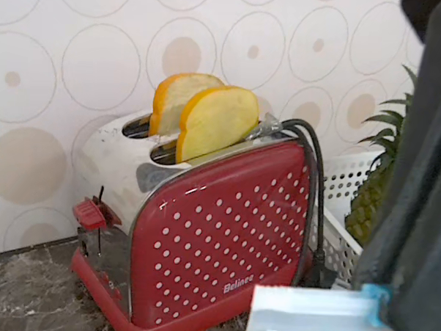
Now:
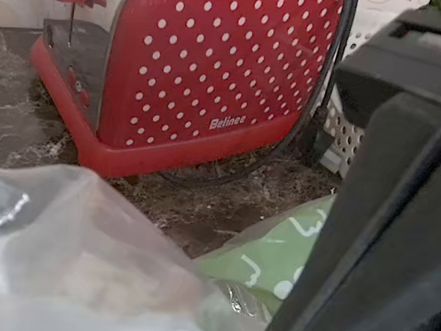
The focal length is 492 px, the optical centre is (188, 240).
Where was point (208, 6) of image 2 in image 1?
[199, 209]
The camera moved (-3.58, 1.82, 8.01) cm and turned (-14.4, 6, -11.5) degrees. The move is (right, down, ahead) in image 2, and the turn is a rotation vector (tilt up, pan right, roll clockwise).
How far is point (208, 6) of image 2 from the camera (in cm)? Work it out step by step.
Match in image 1: (199, 209)
Lens distortion: small, but non-square pixels can throw off triangulation
Depth by eye ≈ 37.0 cm
